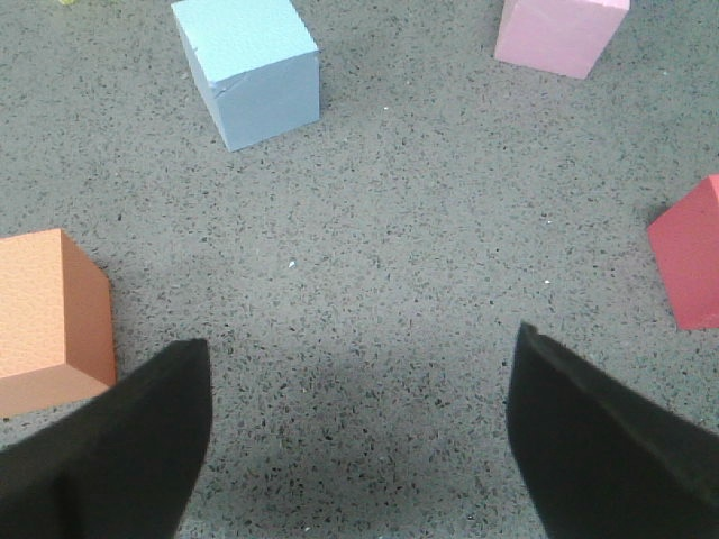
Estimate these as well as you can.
### Estimate how far from the lens the spot at (583, 499) is.
8.6 cm

### How far into the scene is the spot at (219, 350), counting from the camera?
27.9 cm

### What's the distance to the spot at (240, 335) from the camera position?
28.3 cm

